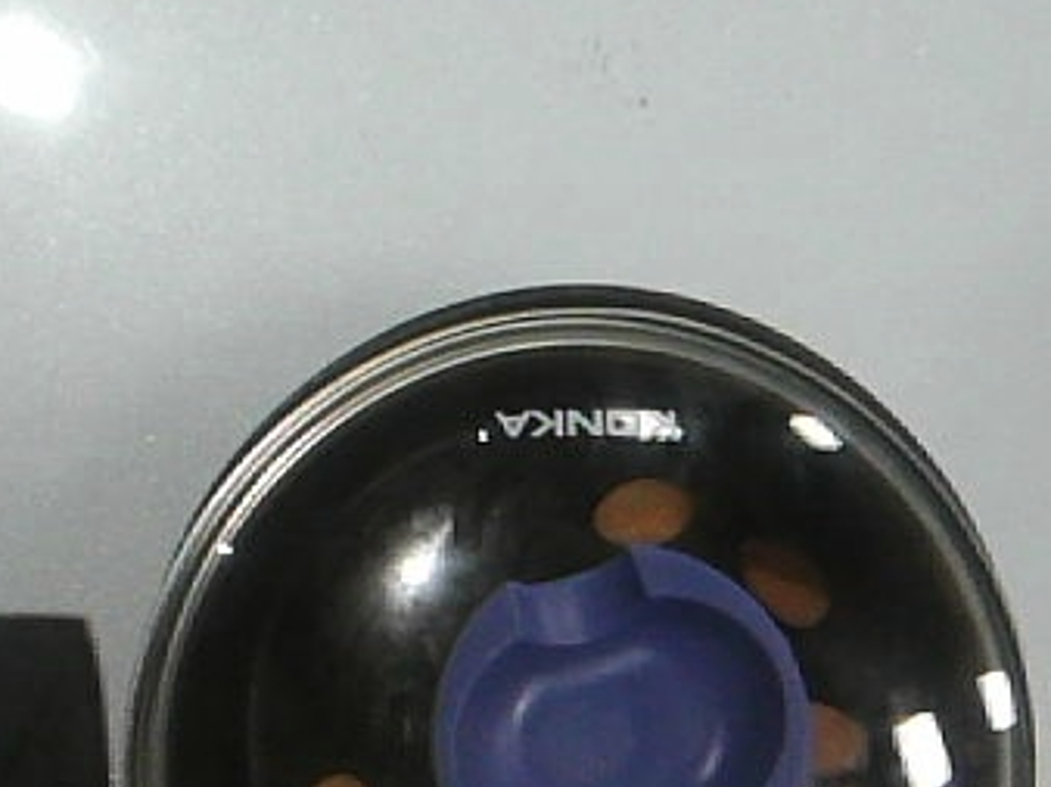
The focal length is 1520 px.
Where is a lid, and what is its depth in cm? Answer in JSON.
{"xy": [586, 735], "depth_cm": 25.0}
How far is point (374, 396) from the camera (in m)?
0.29
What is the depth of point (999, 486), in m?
0.40
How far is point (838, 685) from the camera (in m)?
0.29
